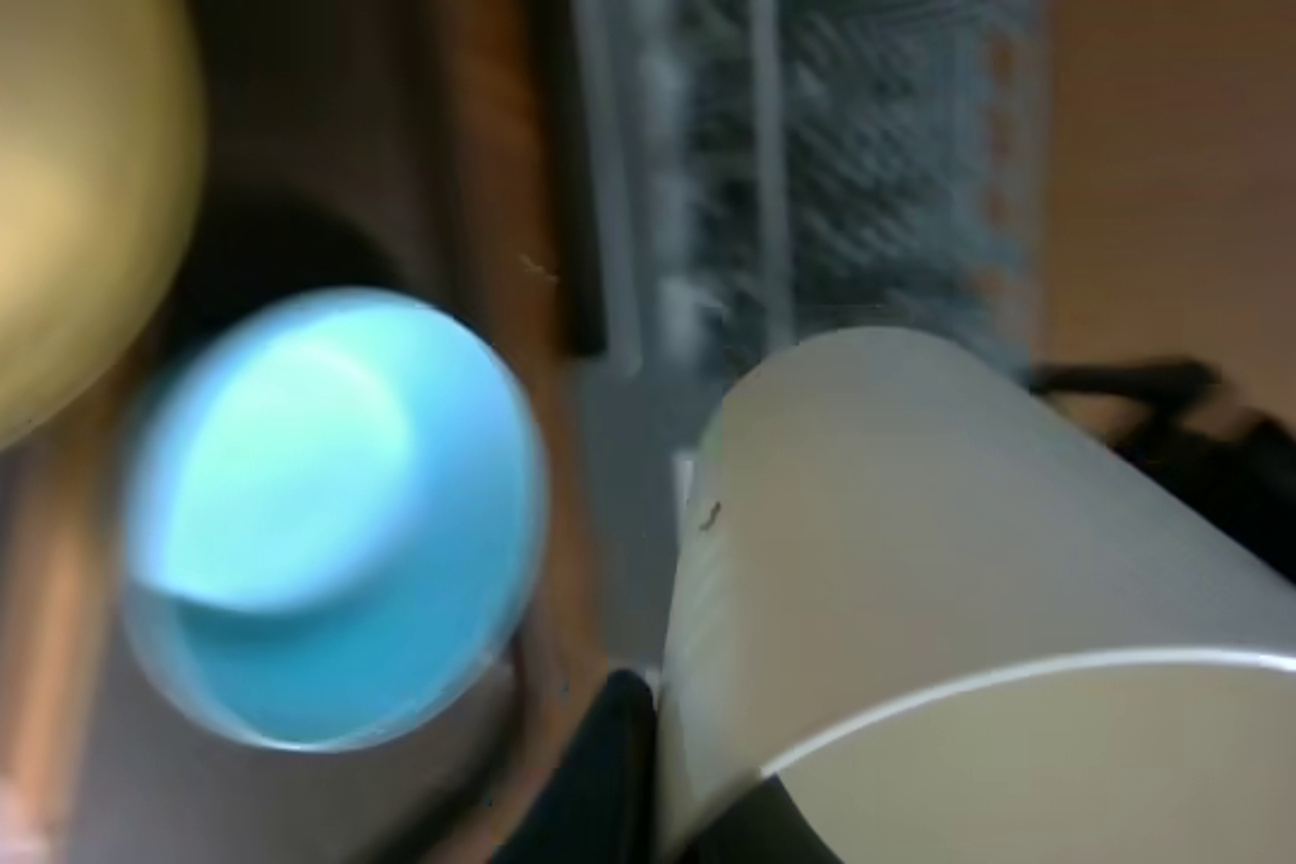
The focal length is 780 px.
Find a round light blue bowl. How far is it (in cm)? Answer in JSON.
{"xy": [334, 493], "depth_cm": 24.7}
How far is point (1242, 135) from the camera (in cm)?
68.6
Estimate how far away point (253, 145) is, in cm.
21.4
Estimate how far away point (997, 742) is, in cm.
10.5
